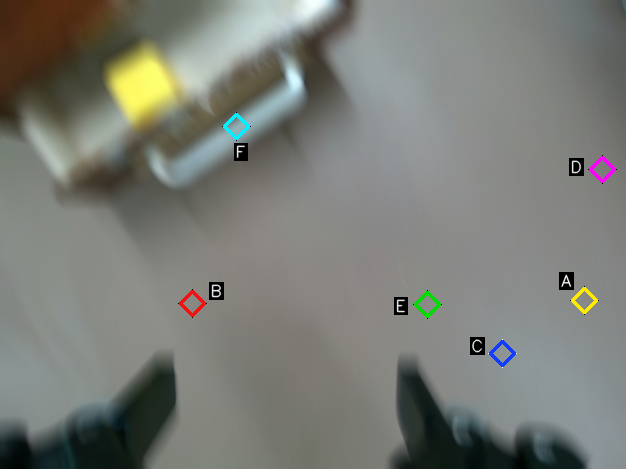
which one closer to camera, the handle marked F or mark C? The nearer one is the handle marked F.
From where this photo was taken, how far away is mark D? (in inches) Close to 19.3 inches.
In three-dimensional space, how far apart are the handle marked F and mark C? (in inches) Estimated: 17.8 inches.
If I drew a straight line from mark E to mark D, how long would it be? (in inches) I get 11.3 inches.
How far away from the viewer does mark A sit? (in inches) The depth is 19.9 inches.
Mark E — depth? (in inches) The camera is 20.3 inches from mark E.
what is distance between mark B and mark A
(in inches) It's about 21.1 inches.
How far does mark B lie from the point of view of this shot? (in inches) 21.0 inches.
